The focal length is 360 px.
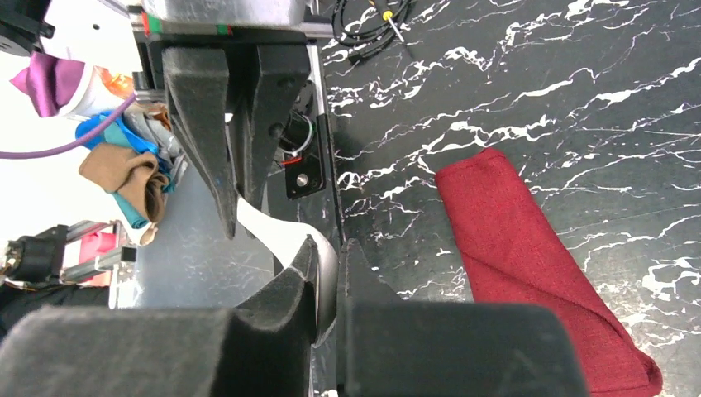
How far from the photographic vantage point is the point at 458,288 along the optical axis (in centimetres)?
40.6

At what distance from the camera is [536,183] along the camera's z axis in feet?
1.281

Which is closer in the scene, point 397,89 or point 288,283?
point 288,283

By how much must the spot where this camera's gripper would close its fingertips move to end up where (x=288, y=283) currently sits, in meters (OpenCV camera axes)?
(-0.008, 0.003, -0.057)

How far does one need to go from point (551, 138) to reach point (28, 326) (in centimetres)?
44.7

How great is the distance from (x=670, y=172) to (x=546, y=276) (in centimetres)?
15.3

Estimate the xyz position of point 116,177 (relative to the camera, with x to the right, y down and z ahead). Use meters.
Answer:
(-0.469, -0.050, 0.712)

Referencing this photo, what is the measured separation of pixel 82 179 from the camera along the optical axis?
0.869 metres

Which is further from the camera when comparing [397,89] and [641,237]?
[397,89]

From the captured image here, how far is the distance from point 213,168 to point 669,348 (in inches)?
15.49

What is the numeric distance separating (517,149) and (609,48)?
0.463 feet

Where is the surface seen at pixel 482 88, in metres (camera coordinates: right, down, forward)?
(0.164, -0.143, 0.447)

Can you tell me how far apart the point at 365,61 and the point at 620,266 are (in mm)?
423

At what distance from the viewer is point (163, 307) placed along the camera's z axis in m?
0.655

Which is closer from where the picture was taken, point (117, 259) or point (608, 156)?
point (608, 156)

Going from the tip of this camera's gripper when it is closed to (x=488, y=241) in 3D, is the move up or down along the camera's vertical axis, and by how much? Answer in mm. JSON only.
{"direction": "down", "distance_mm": 23}

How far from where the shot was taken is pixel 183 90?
136 mm

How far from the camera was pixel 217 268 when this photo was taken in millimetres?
614

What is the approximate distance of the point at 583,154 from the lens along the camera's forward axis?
374 millimetres

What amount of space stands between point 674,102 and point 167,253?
0.786 m

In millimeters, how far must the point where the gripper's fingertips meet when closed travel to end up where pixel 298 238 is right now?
15

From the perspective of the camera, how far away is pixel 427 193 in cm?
45.2

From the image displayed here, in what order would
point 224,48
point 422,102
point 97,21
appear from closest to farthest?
point 224,48, point 97,21, point 422,102

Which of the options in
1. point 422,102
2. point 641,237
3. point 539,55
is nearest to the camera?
point 641,237

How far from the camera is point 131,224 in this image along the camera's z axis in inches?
27.36

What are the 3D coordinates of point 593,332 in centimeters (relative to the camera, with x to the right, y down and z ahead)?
(21.2, 11.4, 30.9)

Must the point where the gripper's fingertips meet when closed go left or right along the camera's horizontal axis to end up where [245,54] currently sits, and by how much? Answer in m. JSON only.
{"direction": "left", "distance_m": 0.035}
